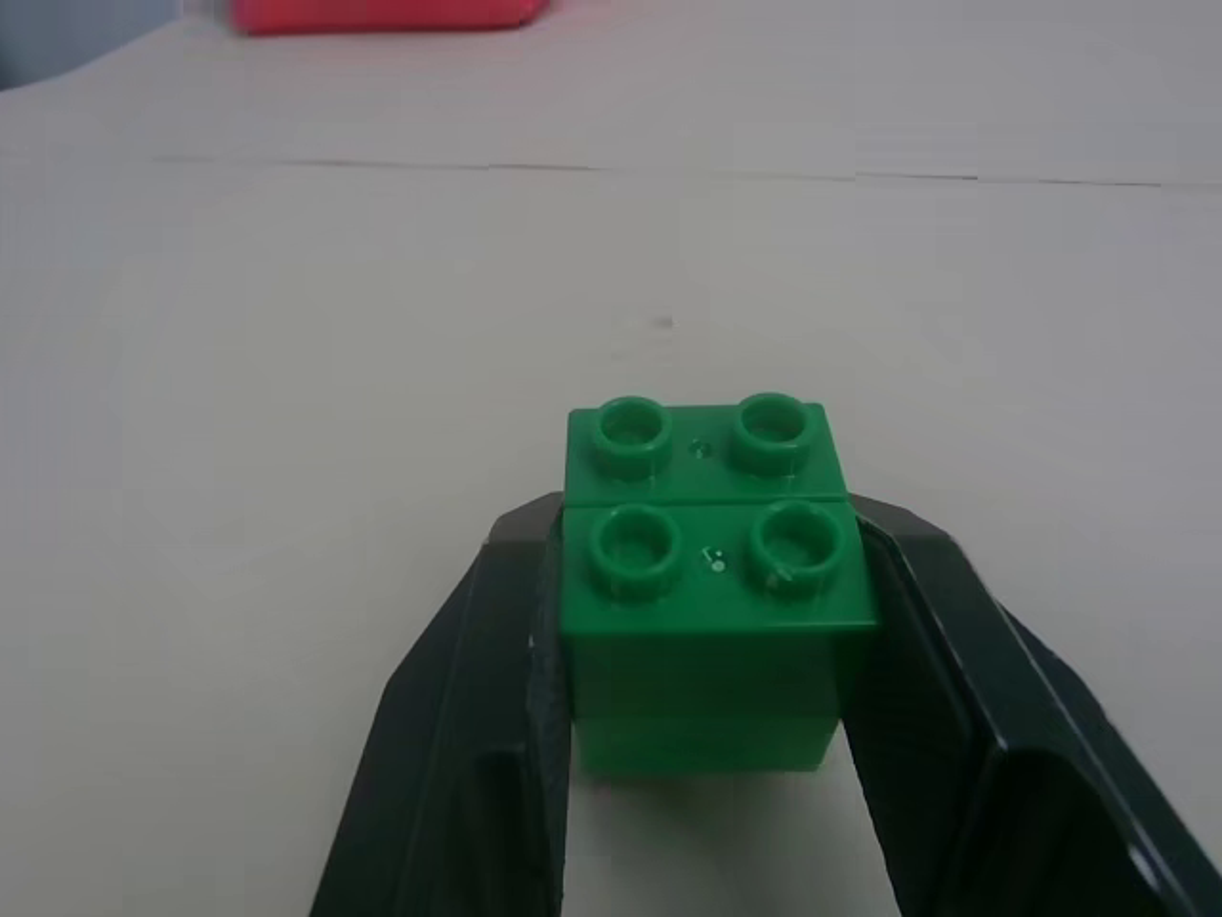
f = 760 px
Can the hand, opened 43 millimeters, get around the green brick?
A) Yes B) No
-> A
I want to know how far the green brick is from the camera.
A) 145 millimeters B) 75 millimeters
-> B
